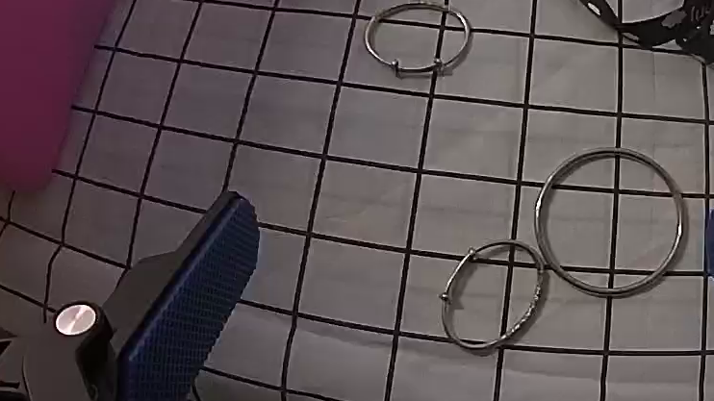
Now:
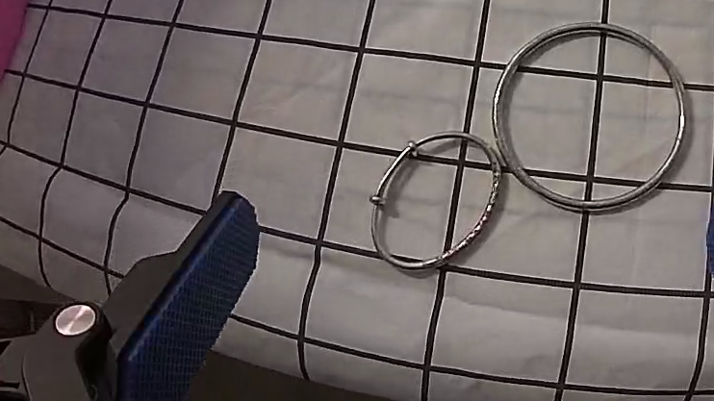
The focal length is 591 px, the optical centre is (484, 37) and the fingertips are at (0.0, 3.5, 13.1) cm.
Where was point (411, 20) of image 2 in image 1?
[461, 146]
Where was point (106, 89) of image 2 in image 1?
[172, 199]
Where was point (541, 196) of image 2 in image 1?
[575, 287]
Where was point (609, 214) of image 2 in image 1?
[627, 298]
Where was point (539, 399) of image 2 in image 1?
out of view
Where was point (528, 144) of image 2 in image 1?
[563, 246]
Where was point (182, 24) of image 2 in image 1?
[246, 141]
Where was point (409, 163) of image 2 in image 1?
[469, 265]
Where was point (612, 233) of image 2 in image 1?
[630, 312]
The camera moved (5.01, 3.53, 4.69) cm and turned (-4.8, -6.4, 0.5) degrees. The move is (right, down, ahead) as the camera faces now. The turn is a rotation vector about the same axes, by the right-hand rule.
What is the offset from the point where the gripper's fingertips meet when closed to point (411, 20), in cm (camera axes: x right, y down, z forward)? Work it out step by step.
Match in image 1: (461, 146)
Lens distortion: small
Without the rotation = (461, 146) rotated by (4.8, 6.4, -0.5) degrees = (528, 95)
Shift in x = 528 - 411 = 117 px
Pixels from centre = 528 - 484 = 44 px
Depth = (focal length * move right - pixels from centre * move ahead) / shift = (591 * 5.01 - 44 * 4.69) / 117 = (2960.91 - 206.36) / 117 = 2754.55 / 117 = 23.5 cm
Right of the camera = (x - centre x) * depth / focal length = (411 - 484) * 23.5 / 591 = -2.9 cm
Down from the camera = (y - centre y) * depth / focal length = (20 - 37) * 23.5 / 591 = -0.7 cm
Offset = (right, down, depth) - fingertips = (-2.9, -0.7, 23.5) - (0.0, 3.5, 13.1) = (-2.9, -4.2, 10.4) cm
Between the fingers? no
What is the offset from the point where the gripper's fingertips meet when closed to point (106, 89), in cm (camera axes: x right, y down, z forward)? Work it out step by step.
Match in image 1: (172, 199)
Lens distortion: too large to triangulate
Depth by eye: about 23.3 cm
Right of the camera: about -17.5 cm
Down from the camera: about 2.4 cm
Offset = (right, down, depth) - fingertips = (-17.5, 2.4, 23.3) - (0.0, 3.5, 13.1) = (-17.5, -1.1, 10.2) cm
Between the fingers? no
